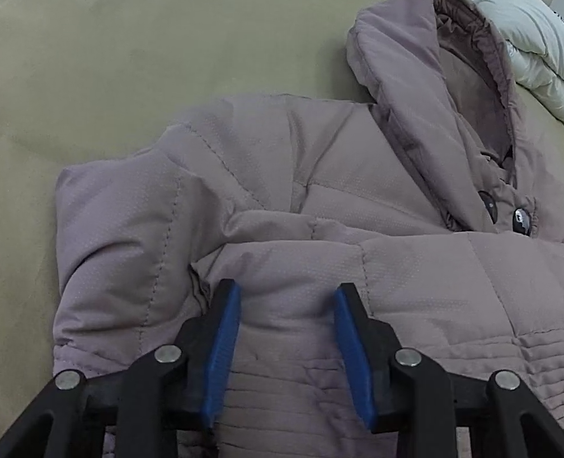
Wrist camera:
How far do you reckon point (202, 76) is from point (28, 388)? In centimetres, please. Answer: approx. 19.9cm
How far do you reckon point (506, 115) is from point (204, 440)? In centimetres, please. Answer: approx. 36.7cm
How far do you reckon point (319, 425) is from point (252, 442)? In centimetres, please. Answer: approx. 2.1cm
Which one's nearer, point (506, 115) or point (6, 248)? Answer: point (6, 248)
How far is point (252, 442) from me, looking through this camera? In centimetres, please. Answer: approx. 9.0cm
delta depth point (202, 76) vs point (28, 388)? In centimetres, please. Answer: approx. 11.8cm
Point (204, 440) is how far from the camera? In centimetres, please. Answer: approx. 9.4cm
